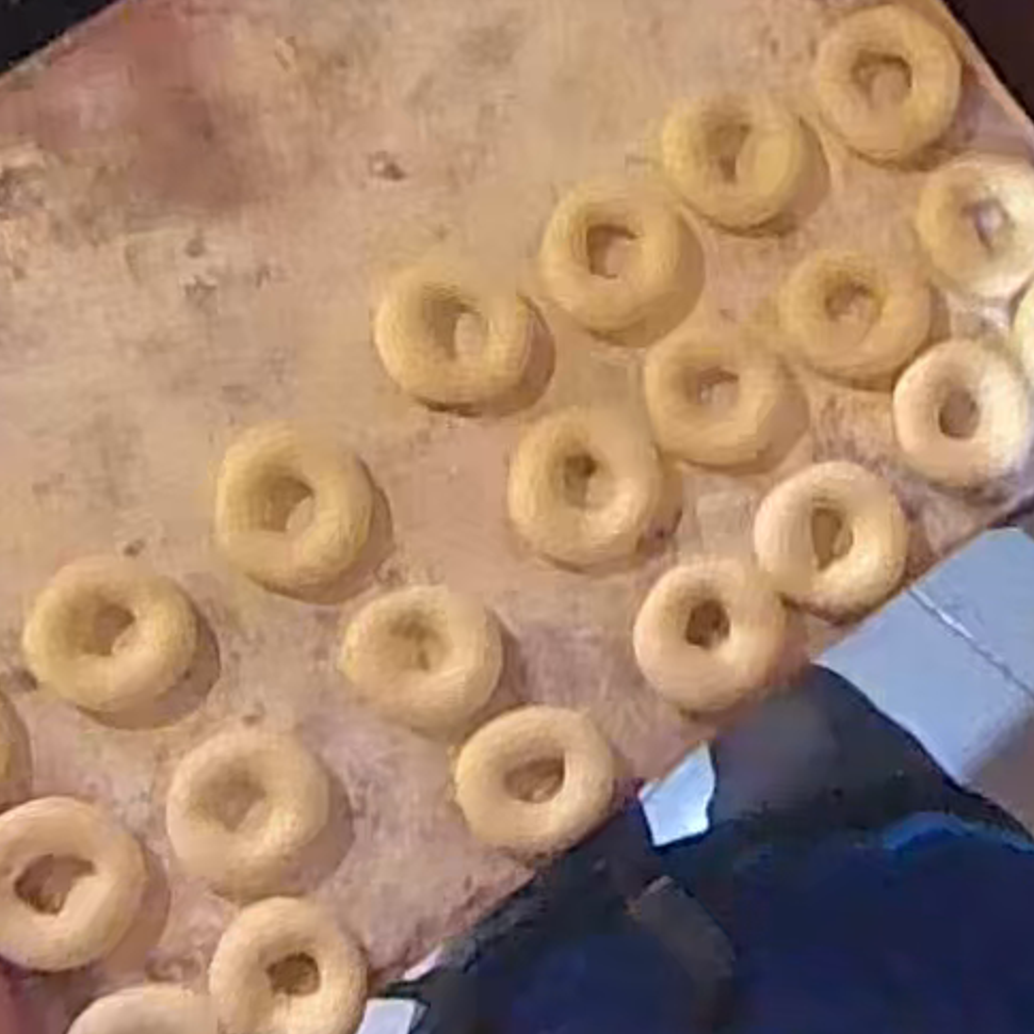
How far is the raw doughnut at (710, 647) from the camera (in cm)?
63.3
